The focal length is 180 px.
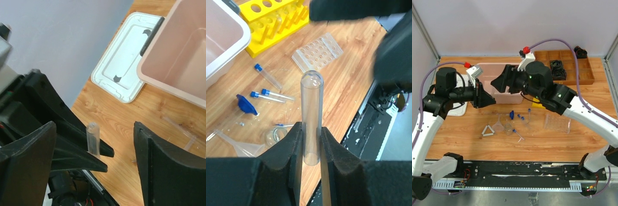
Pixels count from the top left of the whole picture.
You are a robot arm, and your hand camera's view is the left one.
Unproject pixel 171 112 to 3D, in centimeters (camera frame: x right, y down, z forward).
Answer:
(18.0, 2.4, 48.2)

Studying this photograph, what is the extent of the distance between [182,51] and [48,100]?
405mm

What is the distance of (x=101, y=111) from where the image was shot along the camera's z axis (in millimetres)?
630

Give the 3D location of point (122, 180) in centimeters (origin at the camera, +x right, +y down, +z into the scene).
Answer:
(5.4, 21.2, 50.6)

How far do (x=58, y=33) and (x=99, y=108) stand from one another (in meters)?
0.293

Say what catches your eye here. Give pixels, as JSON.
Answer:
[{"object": "clear test tube", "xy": [92, 136]}]

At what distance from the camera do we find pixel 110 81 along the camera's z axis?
0.643m

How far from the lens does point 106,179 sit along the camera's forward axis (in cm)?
53.7

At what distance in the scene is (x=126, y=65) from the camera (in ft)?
2.039

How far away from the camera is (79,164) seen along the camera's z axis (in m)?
0.203

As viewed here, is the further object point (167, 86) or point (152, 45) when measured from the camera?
point (152, 45)

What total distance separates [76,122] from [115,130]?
38.2cm

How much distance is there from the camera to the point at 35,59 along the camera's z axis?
615mm

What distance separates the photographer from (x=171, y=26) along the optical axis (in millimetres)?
411

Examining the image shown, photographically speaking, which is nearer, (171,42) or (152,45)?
(152,45)

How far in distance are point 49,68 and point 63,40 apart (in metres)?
0.111

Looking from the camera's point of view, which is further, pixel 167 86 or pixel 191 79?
pixel 191 79

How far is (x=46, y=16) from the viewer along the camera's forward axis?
57.8 centimetres
